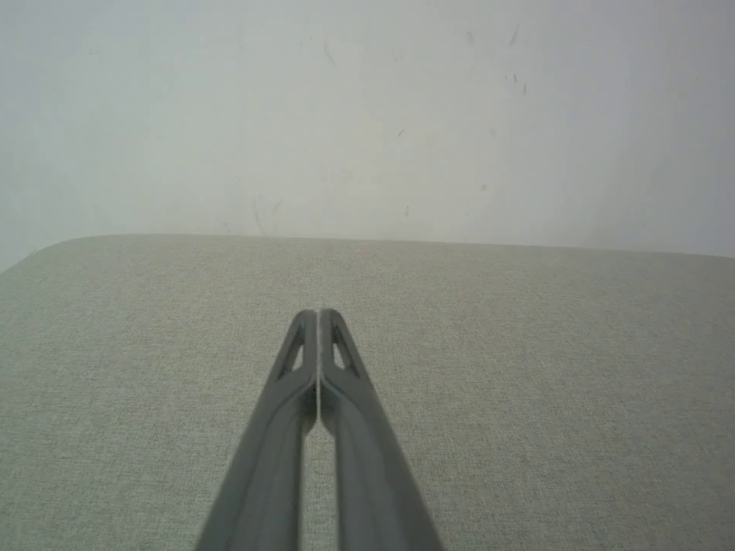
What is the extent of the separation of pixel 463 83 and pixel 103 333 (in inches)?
22.19

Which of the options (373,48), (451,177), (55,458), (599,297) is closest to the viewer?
(55,458)

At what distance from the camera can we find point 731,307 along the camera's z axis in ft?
1.263

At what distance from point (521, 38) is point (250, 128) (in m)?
0.416

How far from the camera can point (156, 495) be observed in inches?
7.75

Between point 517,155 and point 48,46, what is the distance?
73.2cm

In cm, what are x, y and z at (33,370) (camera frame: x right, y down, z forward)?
(-25.2, 7.3, 25.9)

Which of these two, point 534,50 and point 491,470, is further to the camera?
point 534,50

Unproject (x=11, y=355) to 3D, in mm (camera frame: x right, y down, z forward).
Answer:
(-286, 65, 273)

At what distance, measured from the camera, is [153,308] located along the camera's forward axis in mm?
329

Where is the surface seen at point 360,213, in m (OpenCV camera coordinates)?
(-0.013, -0.110, 0.666)

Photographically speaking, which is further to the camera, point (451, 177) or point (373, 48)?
point (451, 177)

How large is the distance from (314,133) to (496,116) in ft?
0.934

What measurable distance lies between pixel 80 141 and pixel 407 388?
0.640 metres

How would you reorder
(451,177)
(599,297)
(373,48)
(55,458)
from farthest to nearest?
(451,177)
(373,48)
(599,297)
(55,458)

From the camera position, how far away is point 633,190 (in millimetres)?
682

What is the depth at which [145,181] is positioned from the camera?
0.601 metres

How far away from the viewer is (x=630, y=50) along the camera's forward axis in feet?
1.843

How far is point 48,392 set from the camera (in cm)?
24.2

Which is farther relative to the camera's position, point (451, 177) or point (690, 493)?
point (451, 177)

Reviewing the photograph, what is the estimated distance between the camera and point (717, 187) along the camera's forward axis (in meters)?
0.691

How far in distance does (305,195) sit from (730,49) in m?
0.688

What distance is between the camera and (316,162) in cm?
61.0
